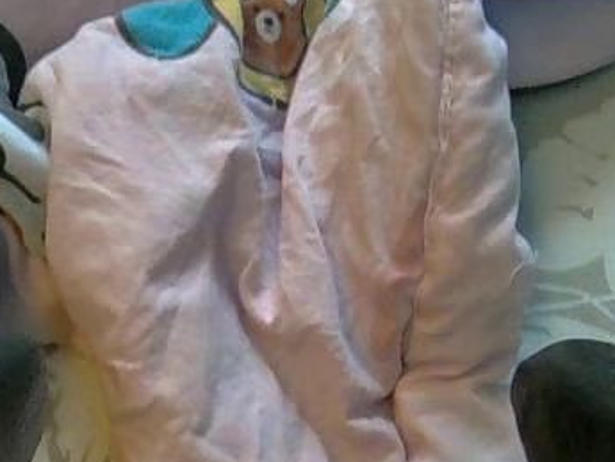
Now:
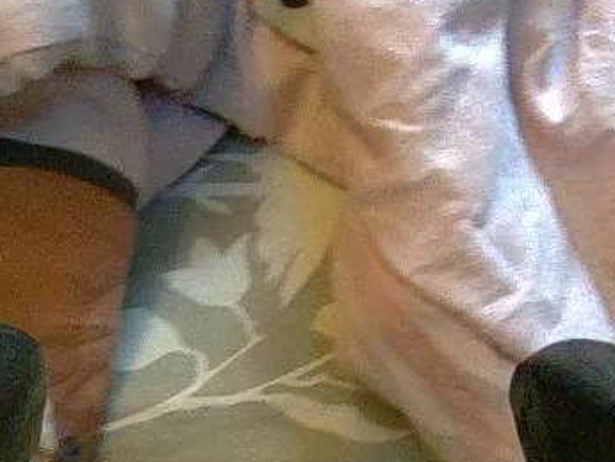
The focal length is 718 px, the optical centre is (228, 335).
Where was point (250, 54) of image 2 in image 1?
[27, 282]
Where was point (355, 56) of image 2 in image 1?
[85, 308]
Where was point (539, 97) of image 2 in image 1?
[254, 303]
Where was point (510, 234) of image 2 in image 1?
[232, 432]
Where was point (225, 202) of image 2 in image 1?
hidden
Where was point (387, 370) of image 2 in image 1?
out of view
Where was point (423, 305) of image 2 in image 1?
out of view
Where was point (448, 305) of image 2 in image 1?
out of view
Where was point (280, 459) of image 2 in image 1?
out of view
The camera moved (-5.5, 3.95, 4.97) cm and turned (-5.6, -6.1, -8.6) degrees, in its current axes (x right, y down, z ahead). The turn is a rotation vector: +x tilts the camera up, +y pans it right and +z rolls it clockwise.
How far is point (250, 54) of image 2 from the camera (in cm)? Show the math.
In image 1: (27, 282)
Lens distortion: small
Without the rotation = (27, 282) rotated by (5.6, 6.1, 8.6) degrees = (120, 189)
Parallax in y = 189 − 54 = 135 px
Pixels from centre = 189 − 335 = -146 px
Depth = (focal length × move down − pixels from centre × move ahead) ÷ parallax = (718 × 3.95 − (-146) × 4.97) ÷ 135 = (2836.1 − (-725.62)) ÷ 135 = 3561.72 ÷ 135 = 26.4 cm
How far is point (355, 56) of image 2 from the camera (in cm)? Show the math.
In image 1: (85, 308)
Lens distortion: small
Without the rotation = (85, 308) rotated by (5.6, 6.1, 8.6) degrees = (173, 223)
Parallax in x = 173 − 355 = -182 px
Pixels from centre = 173 − 228 = -55 px
Depth = (focal length × move right − pixels from centre × move ahead) ÷ parallax = (718 × (-5.5) − (-55) × 4.97) ÷ (-182) = (-3949 − (-273.35)) ÷ (-182) = -3675.65 ÷ (-182) = 20.2 cm
